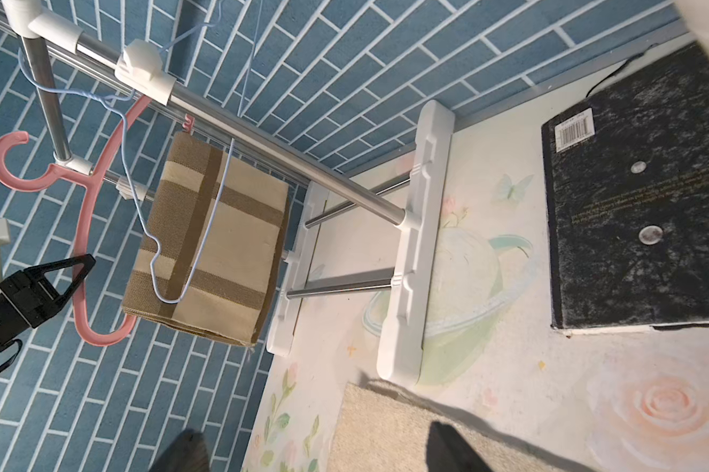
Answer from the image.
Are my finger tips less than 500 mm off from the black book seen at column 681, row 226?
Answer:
yes
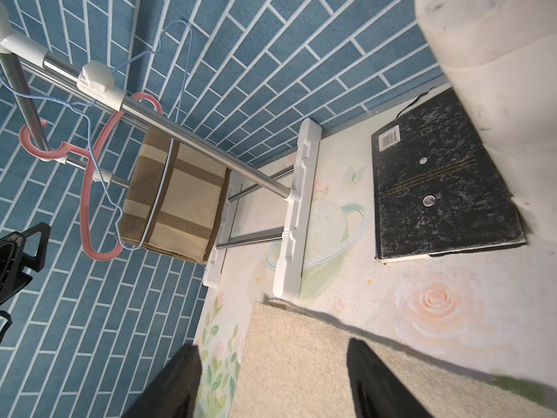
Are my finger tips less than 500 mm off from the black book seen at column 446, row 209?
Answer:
yes
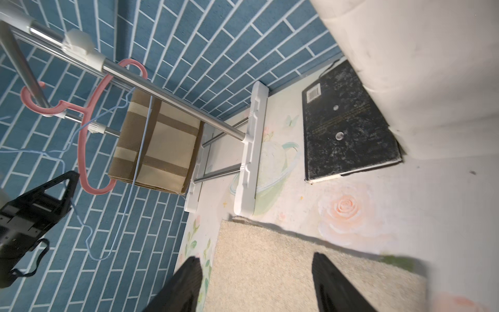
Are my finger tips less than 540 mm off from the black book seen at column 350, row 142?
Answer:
yes
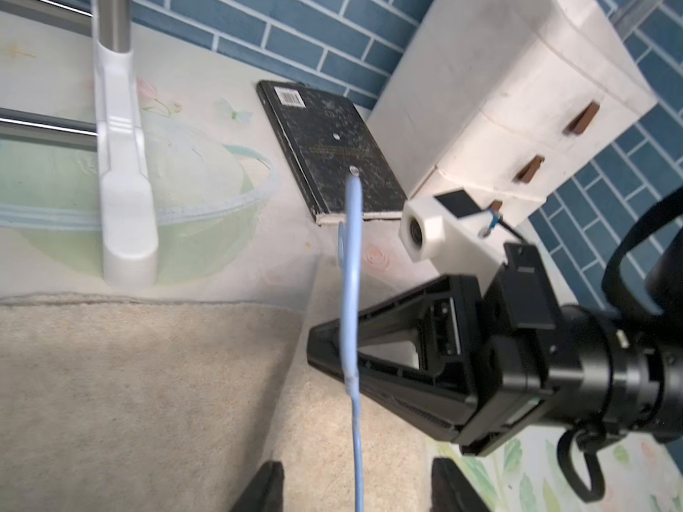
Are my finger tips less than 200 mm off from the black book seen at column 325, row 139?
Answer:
no
